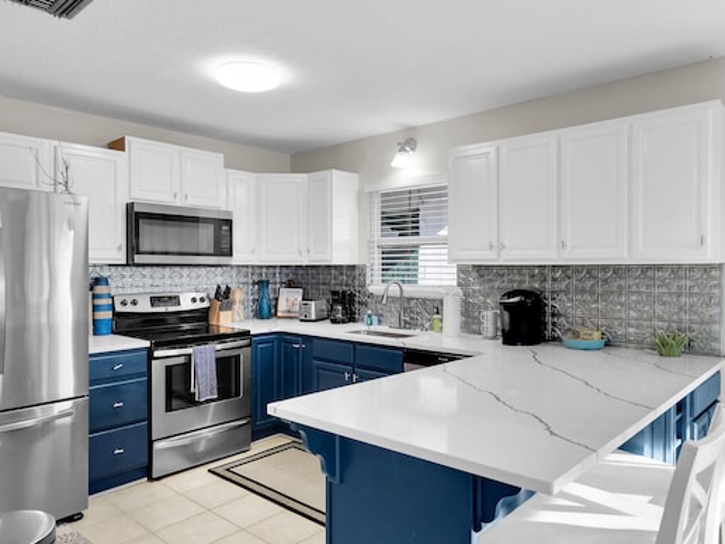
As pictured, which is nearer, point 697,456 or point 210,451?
point 697,456

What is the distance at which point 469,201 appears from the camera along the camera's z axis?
344 centimetres

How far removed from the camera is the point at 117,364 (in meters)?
3.29

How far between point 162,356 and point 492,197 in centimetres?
231

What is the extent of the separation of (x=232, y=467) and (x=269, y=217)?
204 centimetres

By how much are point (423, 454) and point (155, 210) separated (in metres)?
3.06

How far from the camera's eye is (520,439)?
1.47 metres

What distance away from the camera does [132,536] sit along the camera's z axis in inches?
109

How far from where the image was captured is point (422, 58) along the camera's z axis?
9.46ft

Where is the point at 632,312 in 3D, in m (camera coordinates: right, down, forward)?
(1.56, 0.24, 3.09)

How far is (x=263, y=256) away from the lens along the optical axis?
4624mm

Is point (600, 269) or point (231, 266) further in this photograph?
point (231, 266)

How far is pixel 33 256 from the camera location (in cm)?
272

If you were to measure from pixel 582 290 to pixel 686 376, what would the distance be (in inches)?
39.7

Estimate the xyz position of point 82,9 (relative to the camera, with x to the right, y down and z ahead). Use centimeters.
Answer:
(-120, -112, 236)

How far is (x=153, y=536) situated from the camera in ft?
9.09

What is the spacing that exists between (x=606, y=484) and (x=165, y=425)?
2.76 meters

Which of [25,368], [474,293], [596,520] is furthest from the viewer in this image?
[474,293]

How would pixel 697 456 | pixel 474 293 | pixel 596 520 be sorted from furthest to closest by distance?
pixel 474 293, pixel 596 520, pixel 697 456

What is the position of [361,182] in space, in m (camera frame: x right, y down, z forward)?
(0.00, -0.77, 4.63)

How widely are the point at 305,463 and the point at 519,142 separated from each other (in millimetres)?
2536

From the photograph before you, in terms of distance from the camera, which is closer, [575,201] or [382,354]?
[575,201]

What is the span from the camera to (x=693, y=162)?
103 inches
